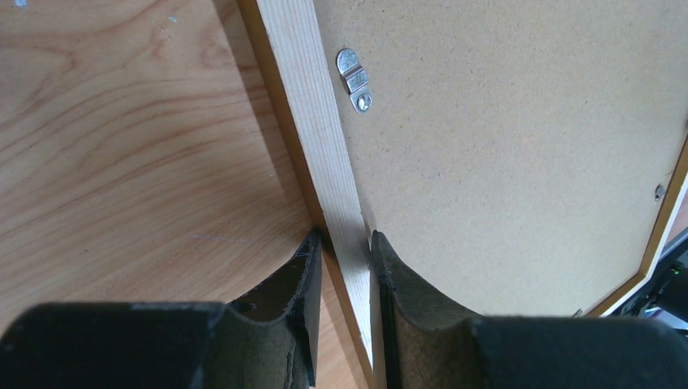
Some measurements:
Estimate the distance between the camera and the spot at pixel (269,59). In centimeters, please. 11 centimeters.
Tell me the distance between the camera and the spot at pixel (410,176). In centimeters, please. 16 centimeters.
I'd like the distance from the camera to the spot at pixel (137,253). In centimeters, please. 12 centimeters.
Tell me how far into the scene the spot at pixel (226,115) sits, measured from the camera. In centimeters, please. 11 centimeters.
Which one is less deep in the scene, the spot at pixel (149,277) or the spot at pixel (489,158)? The spot at pixel (149,277).
